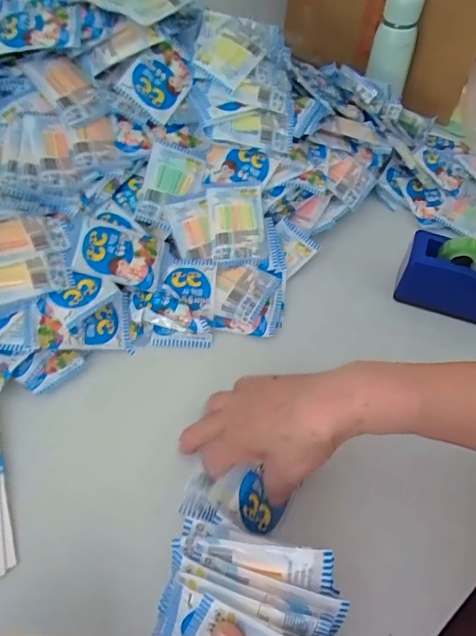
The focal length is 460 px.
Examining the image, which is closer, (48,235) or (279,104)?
(48,235)

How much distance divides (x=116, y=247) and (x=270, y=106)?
0.25 meters

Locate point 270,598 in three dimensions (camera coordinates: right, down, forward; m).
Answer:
(0.019, 0.168, 0.277)

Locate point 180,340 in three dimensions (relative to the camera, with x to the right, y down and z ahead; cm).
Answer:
(-6.2, 2.5, 49.8)

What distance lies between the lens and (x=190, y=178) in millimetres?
555

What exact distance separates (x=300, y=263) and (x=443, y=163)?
0.30 metres

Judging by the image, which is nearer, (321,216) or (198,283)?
(198,283)

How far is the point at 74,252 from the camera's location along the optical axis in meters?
0.48

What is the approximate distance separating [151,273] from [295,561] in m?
0.33

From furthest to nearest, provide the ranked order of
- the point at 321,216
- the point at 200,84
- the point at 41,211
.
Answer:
the point at 321,216 > the point at 200,84 > the point at 41,211

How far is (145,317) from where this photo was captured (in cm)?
49.1

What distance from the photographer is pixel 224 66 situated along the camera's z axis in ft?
1.76

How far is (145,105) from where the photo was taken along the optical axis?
1.729 ft

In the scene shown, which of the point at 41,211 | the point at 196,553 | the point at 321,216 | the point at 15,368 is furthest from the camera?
the point at 321,216

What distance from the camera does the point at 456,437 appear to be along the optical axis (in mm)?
345

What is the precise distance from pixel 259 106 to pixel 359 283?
0.827 feet

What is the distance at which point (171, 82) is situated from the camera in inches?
21.34

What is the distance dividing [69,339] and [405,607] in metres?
0.38

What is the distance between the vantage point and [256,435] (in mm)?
334

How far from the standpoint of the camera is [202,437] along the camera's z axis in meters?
0.39

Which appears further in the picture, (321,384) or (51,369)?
(51,369)

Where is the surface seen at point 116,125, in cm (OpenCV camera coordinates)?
(-14.3, -22.7, 54.3)

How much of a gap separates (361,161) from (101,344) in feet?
1.39
